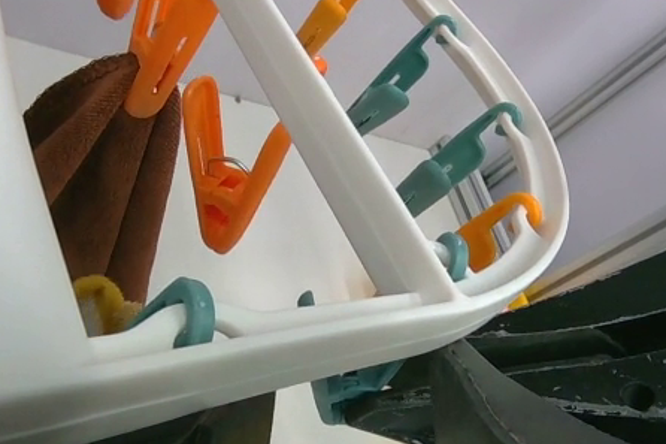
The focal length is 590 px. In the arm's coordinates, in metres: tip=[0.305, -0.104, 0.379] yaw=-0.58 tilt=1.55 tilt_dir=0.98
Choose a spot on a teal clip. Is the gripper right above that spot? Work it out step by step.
Teal clip: at (184, 290)
Where the gripper would land: (350, 340)
Offset right in the image ≈ -0.054 m
Offset up in the image ≈ -0.026 m, ignoring height (the point only appears above the landing spot because of the viewpoint)
Image right, in the arm's axes = (cos(yaw), sin(yaw)) = (cos(-0.58), sin(-0.58)) = (0.836, -0.548)
Image up, in the arm's axes = (-sin(yaw), cos(yaw)) = (0.548, 0.836)
Move = offset right · image right + offset up · image up = -0.054 · (0.836, -0.548) + (-0.026) · (0.548, 0.836) = (-0.059, 0.008) m
Goal = tip + move = (0.305, -0.104) + (-0.059, 0.008) = (0.246, -0.096) m
Length of the move = √((-0.059)² + 0.008²) = 0.060 m
Lined up (within 0.02 m)? 0.060 ≥ 0.02, so no
